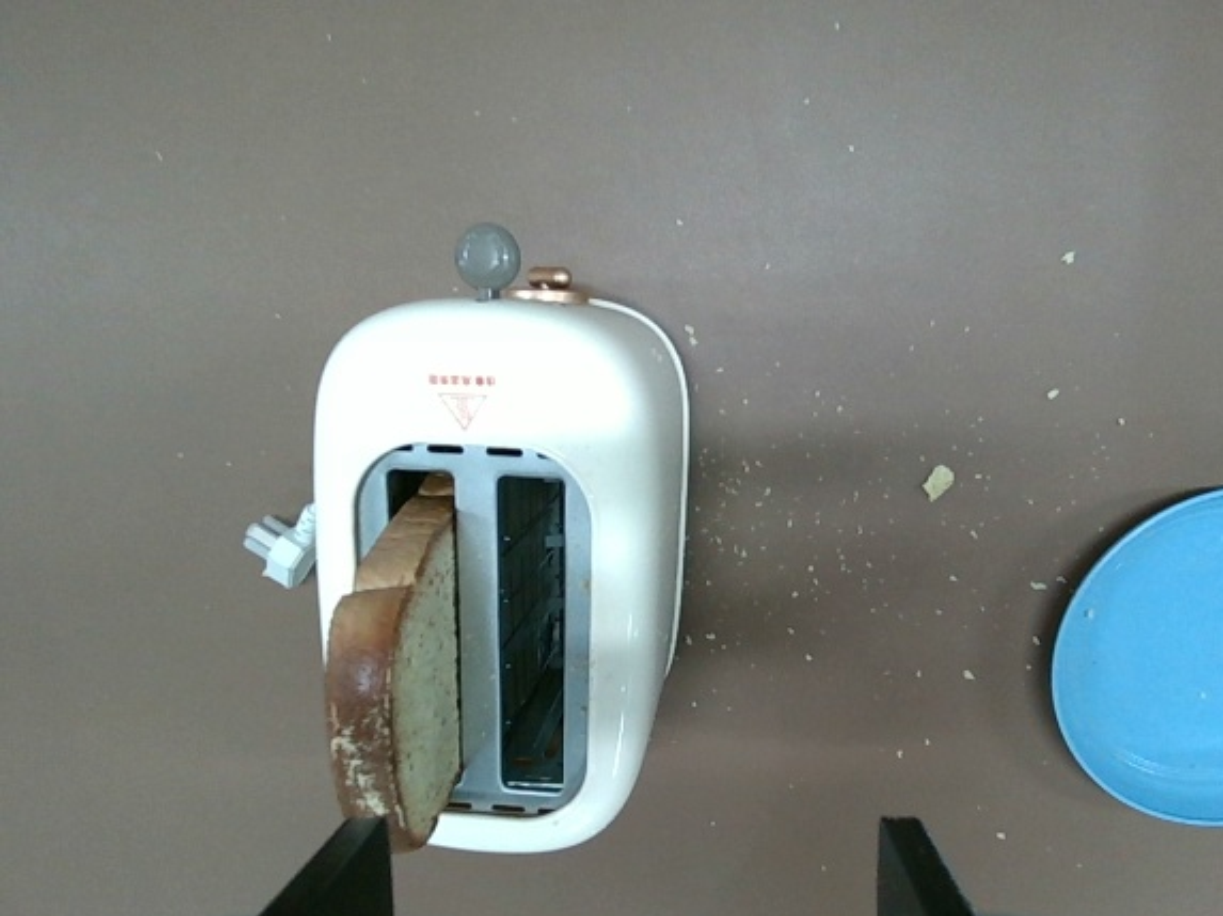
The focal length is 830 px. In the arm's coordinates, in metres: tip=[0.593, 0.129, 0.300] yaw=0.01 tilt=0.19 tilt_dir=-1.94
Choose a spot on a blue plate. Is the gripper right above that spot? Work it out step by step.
Blue plate: at (1211, 641)
Going straight down, the gripper lands at: (710, 488)
Error right in the picture ≈ 0.281 m
Error up in the picture ≈ -0.087 m
Picture right, in the arm's axes = (cos(yaw), sin(yaw)) = (cos(0.01), sin(0.01)) = (1.000, 0.010)
Picture up, in the arm's axes = (-sin(yaw), cos(yaw)) = (-0.010, 1.000)
Move = error right × picture right + error up × picture up = 0.281 × (1.000, 0.010) + (-0.087) × (-0.010, 1.000) = (0.282, -0.084) m
New position = tip + move = (0.593, 0.129) + (0.282, -0.084) = (0.875, 0.045) m
Distance to move = √(0.282² + (-0.084)²) = 0.294 m
Lined up (within 0.02 m)? 0.294 ≥ 0.02, so no
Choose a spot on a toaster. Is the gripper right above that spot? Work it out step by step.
Toaster: at (538, 393)
Going straight down, the gripper lands at: (710, 488)
Error right in the picture ≈ -0.052 m
Error up in the picture ≈ 0.072 m
Picture right, in the arm's axes = (cos(yaw), sin(yaw)) = (cos(0.01), sin(0.01)) = (1.000, 0.010)
Picture up, in the arm's axes = (-sin(yaw), cos(yaw)) = (-0.010, 1.000)
Move = error right × picture right + error up × picture up = -0.052 × (1.000, 0.010) + 0.072 × (-0.010, 1.000) = (-0.053, 0.071) m
New position = tip + move = (0.593, 0.129) + (-0.053, 0.071) = (0.540, 0.200) m
Distance to move = √((-0.053)² + 0.071²) = 0.089 m
Lined up (within 0.02 m)? 0.089 ≥ 0.02, so no
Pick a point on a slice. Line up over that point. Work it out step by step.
Slice: at (391, 639)
Going straight down, the gripper lands at: (710, 488)
Error right in the picture ≈ -0.085 m
Error up in the picture ≈ 0.005 m (as if seen from straight overhead; perspective puts the point's pixel below the landing spot)
Picture right, in the arm's axes = (cos(yaw), sin(yaw)) = (cos(0.01), sin(0.01)) = (1.000, 0.010)
Picture up, in the arm's axes = (-sin(yaw), cos(yaw)) = (-0.010, 1.000)
Move = error right × picture right + error up × picture up = -0.085 × (1.000, 0.010) + 0.005 × (-0.010, 1.000) = (-0.085, 0.004) m
New position = tip + move = (0.593, 0.129) + (-0.085, 0.004) = (0.508, 0.133) m
Distance to move = √((-0.085)² + 0.004²) = 0.085 m
Lined up before the move (within 0.02 m)? 0.085 ≥ 0.02, so no
